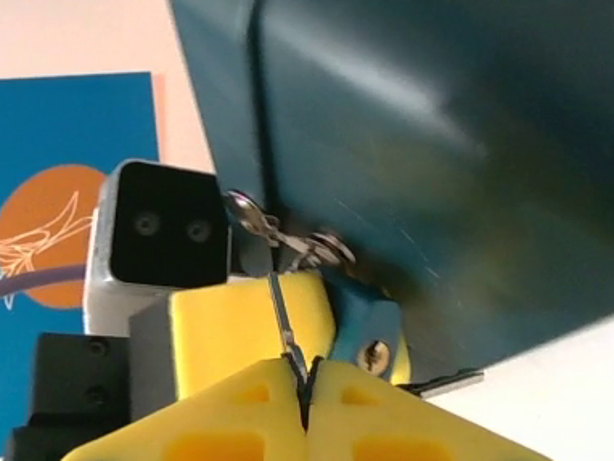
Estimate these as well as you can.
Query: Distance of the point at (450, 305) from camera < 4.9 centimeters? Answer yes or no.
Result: no
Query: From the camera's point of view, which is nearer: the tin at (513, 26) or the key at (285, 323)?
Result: the tin
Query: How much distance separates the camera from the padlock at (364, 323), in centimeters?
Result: 12.0 centimeters
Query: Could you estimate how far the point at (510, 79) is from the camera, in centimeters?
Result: 6.3 centimeters
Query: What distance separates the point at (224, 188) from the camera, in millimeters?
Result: 147 millimeters
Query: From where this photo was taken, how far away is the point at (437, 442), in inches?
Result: 2.9 inches
